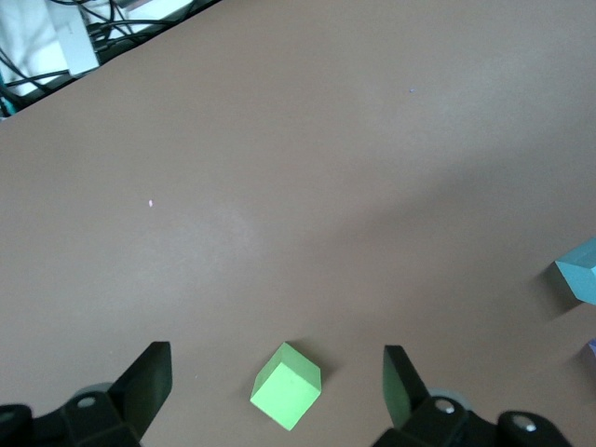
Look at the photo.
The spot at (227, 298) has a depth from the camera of 471 mm.
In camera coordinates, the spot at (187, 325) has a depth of 475 mm.
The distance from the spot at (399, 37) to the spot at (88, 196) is 447 mm.
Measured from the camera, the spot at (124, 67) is 459 mm away.
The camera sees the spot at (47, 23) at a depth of 471 mm.
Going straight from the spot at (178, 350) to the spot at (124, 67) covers 375 mm.
